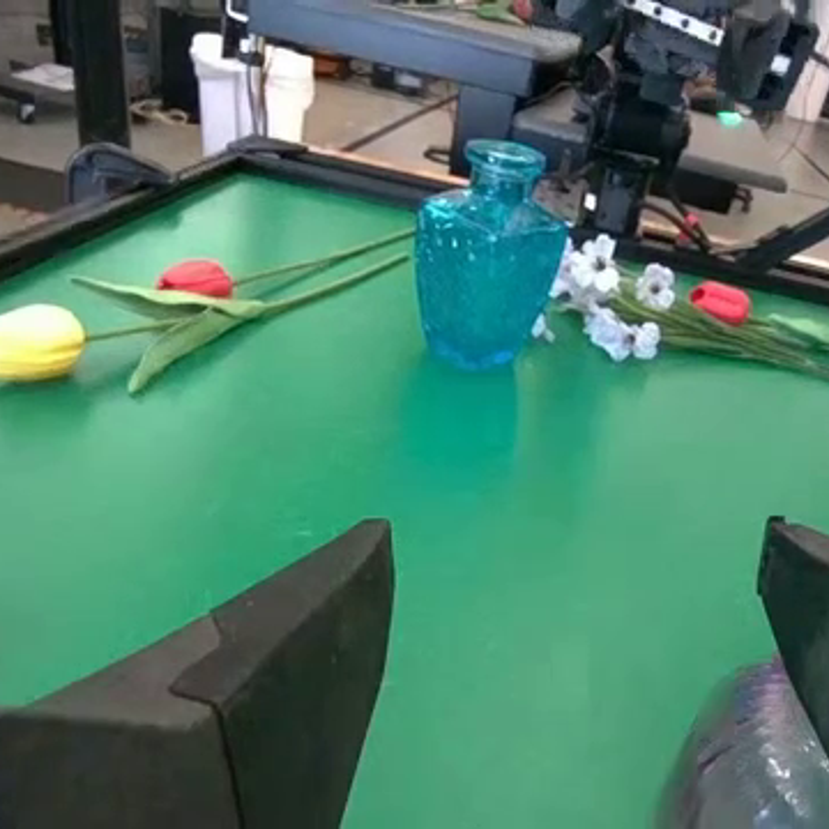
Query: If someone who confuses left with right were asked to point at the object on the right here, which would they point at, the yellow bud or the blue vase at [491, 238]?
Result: The yellow bud
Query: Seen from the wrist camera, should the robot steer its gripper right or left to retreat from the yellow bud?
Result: Right
